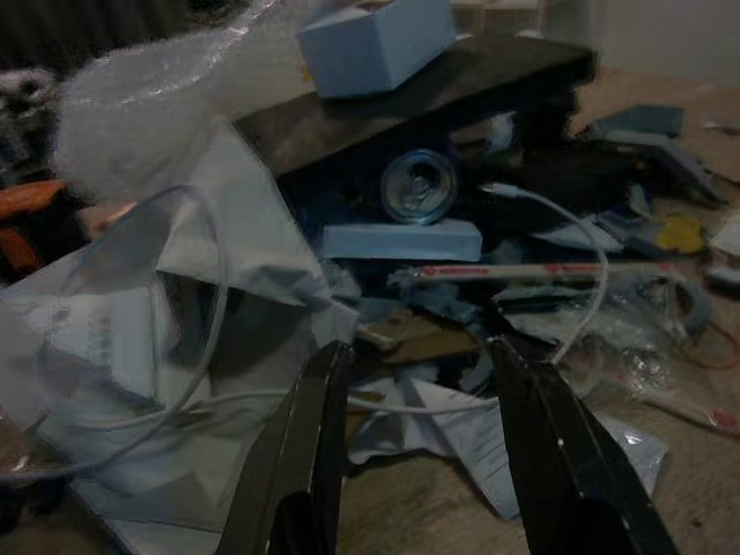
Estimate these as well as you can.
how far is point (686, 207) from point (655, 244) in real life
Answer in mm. approximately 88 mm
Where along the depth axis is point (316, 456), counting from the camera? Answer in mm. approximately 74 mm
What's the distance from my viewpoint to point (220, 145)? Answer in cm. approximately 29.6 cm
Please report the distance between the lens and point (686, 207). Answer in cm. approximately 40.7 cm
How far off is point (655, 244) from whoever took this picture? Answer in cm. approximately 35.2 cm
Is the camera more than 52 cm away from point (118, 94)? no
